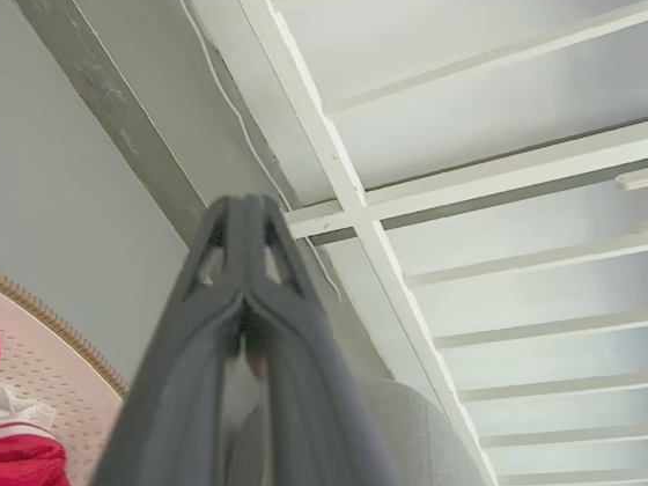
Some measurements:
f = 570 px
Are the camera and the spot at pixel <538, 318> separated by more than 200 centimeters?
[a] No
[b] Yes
[a] No

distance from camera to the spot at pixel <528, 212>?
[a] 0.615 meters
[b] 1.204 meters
[b] 1.204 meters

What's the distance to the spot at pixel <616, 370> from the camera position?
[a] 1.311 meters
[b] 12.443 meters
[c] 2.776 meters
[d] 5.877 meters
[a] 1.311 meters

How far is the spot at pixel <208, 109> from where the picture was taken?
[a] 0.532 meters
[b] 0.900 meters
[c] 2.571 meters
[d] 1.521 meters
[b] 0.900 meters

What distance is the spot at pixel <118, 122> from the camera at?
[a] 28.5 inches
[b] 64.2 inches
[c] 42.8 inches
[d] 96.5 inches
[a] 28.5 inches

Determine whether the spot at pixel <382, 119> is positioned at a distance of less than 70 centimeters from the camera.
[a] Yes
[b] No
[b] No

